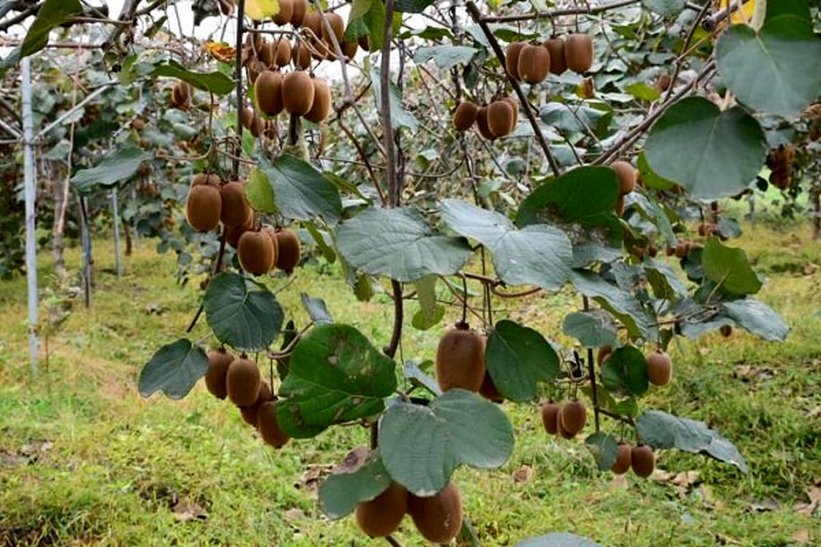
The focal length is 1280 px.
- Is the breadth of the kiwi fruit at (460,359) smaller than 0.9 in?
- no
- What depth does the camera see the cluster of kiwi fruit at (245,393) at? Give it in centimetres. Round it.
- around 169 cm
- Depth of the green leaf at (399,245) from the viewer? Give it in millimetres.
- around 1287 mm
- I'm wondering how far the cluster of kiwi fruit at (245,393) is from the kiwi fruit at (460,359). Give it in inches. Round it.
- around 15 in
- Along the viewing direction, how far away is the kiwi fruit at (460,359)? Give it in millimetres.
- around 1431 mm
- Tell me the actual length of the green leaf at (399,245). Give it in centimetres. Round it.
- around 13 cm
